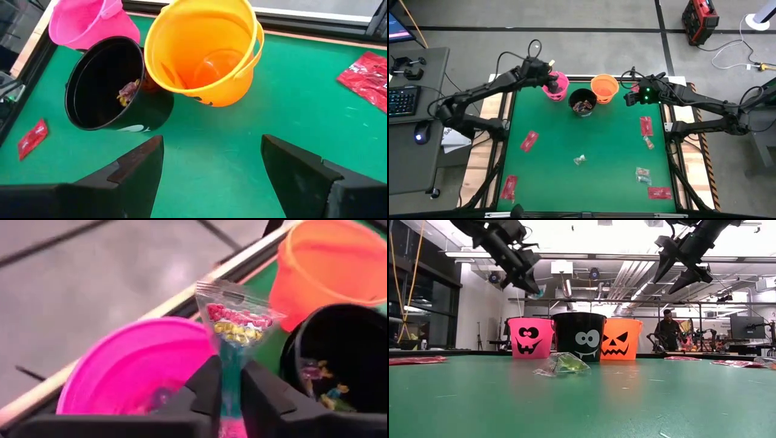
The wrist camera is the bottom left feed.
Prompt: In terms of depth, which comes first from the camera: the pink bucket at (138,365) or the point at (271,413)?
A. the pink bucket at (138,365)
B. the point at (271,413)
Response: B

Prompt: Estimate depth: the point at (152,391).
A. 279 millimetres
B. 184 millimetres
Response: A

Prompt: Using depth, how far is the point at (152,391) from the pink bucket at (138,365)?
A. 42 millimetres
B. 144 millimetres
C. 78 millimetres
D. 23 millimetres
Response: A

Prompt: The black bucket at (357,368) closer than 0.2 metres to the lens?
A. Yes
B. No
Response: B

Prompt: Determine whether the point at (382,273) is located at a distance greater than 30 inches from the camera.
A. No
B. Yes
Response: A

